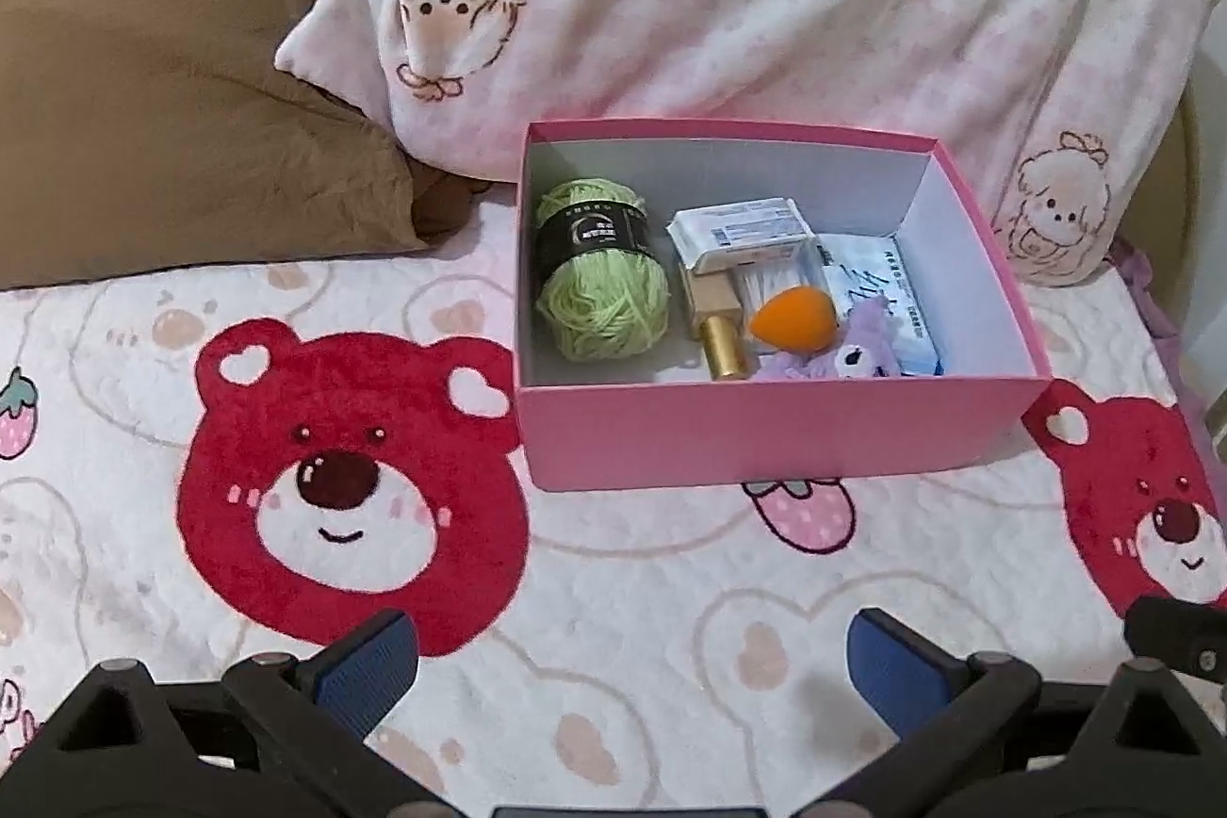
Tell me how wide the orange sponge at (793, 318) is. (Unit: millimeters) roughly 49 mm
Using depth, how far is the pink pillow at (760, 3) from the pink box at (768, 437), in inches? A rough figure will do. roughly 11 in
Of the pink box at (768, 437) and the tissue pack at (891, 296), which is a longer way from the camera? the tissue pack
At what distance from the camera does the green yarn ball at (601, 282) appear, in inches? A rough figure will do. roughly 16 in
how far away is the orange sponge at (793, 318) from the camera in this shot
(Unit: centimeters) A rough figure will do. roughly 40 cm
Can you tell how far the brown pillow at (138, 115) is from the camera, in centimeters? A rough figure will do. roughly 39 cm
